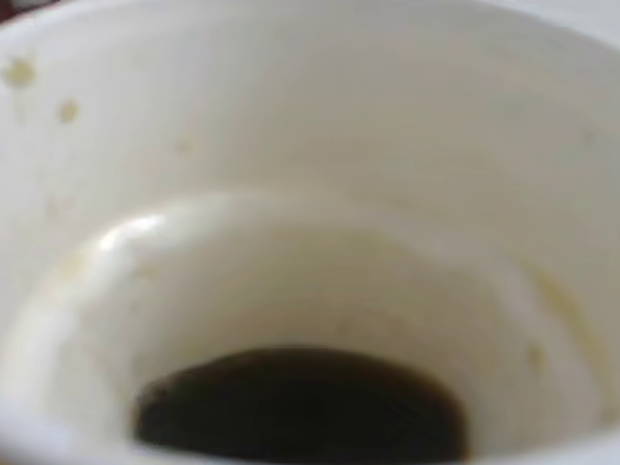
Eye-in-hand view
(1) what is distance of the yellow cup @ column 289, row 247 to the camera
In millimeters, please. Tell me briefly.
Solution: 102 millimeters.
(2) depth from camera for point column 595, row 47
In millimeters, please. Tell me briefly.
Solution: 80 millimeters, roughly.
(3) How far off is point column 277, row 82 from whoever took this picture in millimeters? Answer in a sentence.
Solution: I'd say 93 millimeters.
